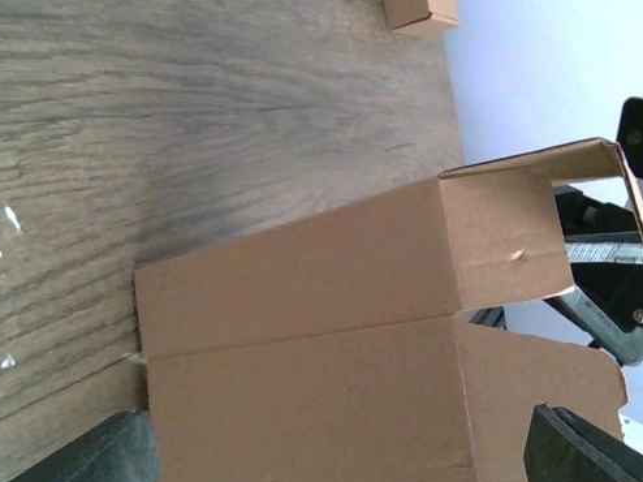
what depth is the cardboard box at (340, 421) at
Approx. 19.3 cm.

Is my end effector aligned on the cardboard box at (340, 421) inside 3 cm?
No.

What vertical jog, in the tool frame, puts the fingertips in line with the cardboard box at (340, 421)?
6.8 cm down.

